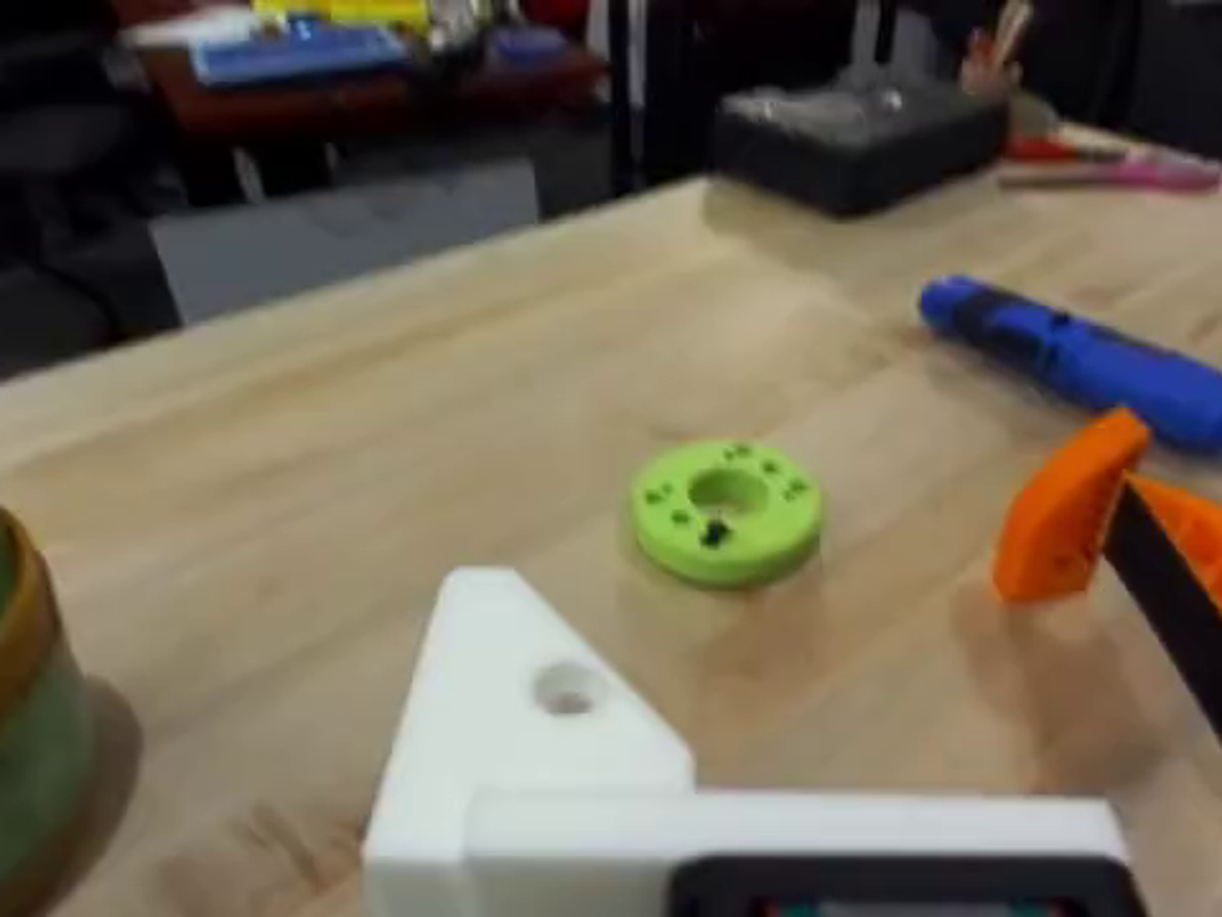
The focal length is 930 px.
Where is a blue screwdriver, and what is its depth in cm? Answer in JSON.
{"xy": [1108, 370], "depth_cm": 50.3}
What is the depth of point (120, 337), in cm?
224.7
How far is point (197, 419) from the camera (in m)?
0.505
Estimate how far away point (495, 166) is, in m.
1.593
